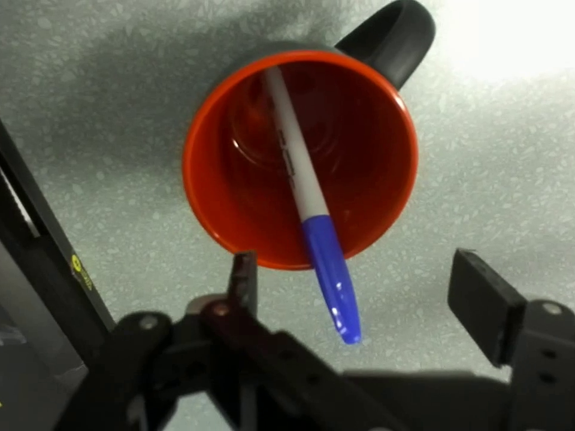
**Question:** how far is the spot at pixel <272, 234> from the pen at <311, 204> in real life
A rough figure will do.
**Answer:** 3 cm or so.

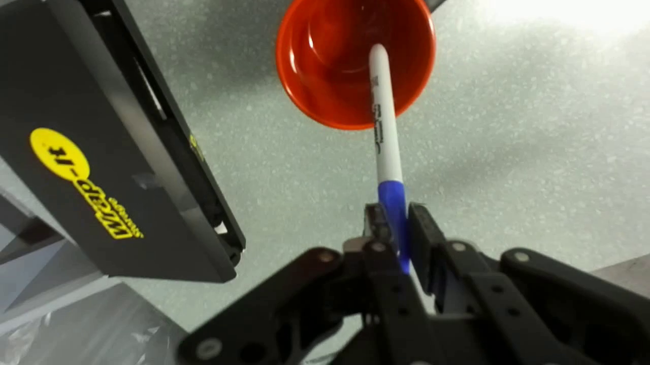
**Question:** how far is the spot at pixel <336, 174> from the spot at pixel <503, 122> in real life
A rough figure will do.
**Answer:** 15 cm or so.

